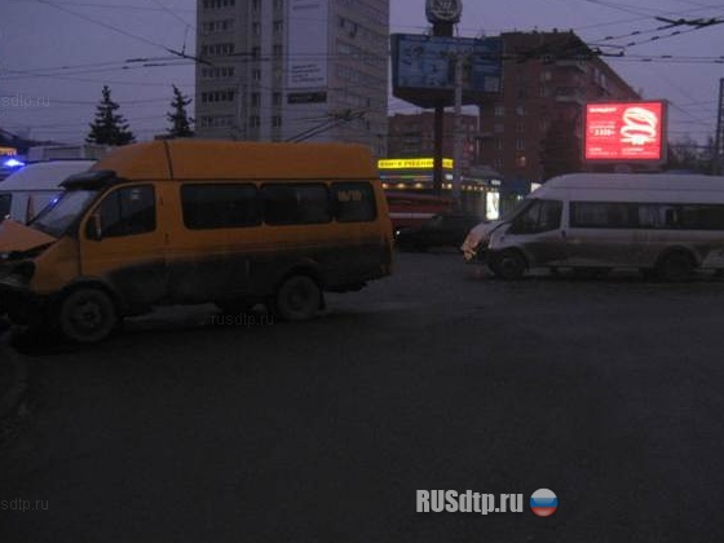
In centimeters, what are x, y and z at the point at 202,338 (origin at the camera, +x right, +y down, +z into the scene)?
(-218, 91, 1202)

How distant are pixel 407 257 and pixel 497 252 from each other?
9.82m

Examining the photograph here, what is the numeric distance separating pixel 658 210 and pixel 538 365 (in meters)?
13.6

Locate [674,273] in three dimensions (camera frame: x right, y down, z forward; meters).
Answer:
(7.90, 0.05, 22.04)

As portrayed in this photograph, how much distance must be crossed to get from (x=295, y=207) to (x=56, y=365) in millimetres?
4640

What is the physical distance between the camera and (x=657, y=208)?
21867mm

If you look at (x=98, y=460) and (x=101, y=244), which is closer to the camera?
(x=98, y=460)

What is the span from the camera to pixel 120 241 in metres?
11.7

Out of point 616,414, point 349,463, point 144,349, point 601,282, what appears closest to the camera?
point 349,463

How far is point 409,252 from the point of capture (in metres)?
35.6

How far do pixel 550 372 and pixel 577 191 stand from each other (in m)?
13.6

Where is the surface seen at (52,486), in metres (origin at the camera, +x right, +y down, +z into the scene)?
(-1.95, 1.36, 5.56)

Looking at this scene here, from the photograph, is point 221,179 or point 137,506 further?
point 221,179

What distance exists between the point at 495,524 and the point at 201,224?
8346mm

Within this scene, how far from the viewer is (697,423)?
7.06 metres

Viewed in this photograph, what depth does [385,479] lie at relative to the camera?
18.4 feet

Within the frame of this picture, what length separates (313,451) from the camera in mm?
6247

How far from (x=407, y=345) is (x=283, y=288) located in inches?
114

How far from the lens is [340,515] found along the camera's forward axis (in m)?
4.95

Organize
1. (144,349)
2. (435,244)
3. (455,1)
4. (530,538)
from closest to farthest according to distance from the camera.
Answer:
1. (530,538)
2. (144,349)
3. (435,244)
4. (455,1)

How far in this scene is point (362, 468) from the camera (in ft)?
19.1

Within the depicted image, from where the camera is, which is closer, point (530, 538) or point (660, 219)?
point (530, 538)

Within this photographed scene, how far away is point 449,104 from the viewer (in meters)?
63.9
